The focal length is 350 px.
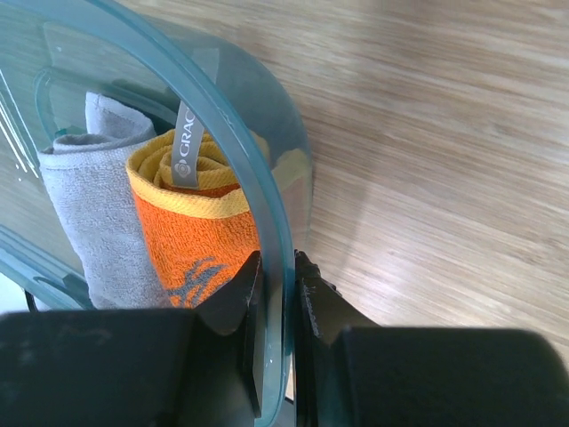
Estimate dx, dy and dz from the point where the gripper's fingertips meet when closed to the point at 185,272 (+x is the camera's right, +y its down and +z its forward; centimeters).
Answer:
(-4.5, 1.0, 1.5)

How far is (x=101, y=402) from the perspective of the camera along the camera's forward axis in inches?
1.14

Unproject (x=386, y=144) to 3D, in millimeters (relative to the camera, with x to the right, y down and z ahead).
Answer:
(44, -30, 154)

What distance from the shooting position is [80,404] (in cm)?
2.9

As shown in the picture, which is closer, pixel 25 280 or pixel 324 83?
pixel 324 83

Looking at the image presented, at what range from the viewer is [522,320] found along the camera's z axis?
17.2cm

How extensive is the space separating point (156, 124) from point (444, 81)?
15.2 centimetres

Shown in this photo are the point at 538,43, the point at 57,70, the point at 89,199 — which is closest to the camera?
the point at 538,43

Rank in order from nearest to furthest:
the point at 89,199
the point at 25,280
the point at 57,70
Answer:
the point at 89,199 → the point at 57,70 → the point at 25,280

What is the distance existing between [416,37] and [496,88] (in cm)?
3.4

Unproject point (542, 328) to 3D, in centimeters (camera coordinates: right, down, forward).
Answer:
(12.6, 5.7, 16.9)

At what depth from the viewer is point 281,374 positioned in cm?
12.9

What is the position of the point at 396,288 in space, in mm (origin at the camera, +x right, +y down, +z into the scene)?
(63, 43, 200)

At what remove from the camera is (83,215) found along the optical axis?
0.615ft

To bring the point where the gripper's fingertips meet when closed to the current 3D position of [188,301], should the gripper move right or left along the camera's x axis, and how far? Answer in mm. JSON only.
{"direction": "left", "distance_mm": 47}

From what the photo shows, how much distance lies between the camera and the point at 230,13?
15.3 centimetres

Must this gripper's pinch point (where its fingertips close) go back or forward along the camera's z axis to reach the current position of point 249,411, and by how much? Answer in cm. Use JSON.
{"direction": "back", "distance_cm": 6.8}

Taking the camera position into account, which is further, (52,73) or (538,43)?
(52,73)

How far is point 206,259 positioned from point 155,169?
45mm

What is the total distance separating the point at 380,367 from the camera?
0.031m

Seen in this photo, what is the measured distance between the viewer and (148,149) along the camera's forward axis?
0.156m

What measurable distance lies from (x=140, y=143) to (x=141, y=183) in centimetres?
3.8

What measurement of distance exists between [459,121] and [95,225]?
0.607ft

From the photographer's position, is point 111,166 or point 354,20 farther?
point 111,166

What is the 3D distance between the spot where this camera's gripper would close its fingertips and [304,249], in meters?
0.069

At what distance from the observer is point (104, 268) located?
0.663 ft

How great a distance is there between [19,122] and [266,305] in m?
0.303
